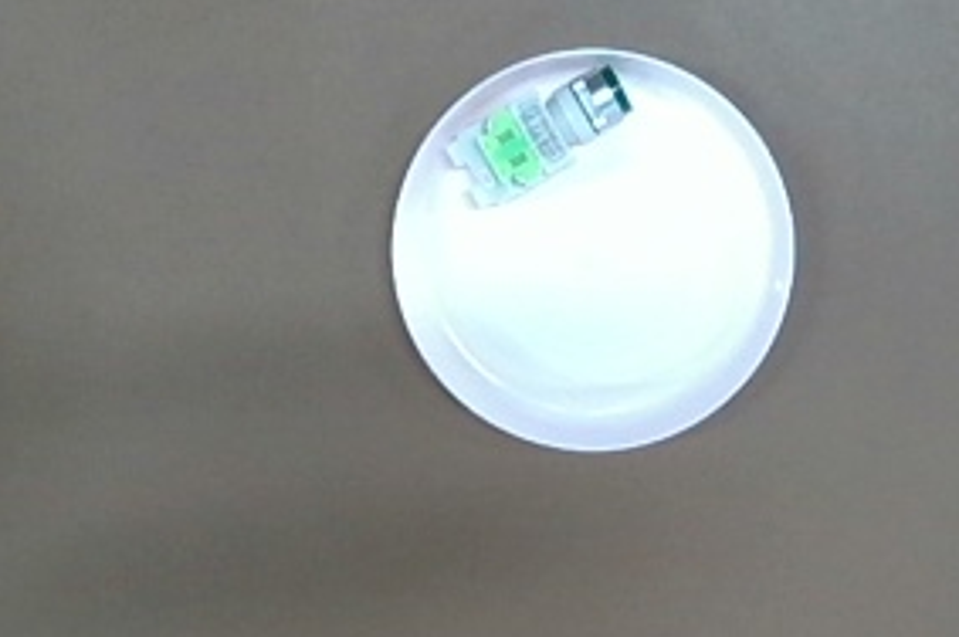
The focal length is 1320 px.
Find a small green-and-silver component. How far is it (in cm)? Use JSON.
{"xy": [520, 144], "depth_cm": 58.2}
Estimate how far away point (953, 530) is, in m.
0.637
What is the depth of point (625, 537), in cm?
64.1
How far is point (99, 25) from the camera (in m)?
0.607
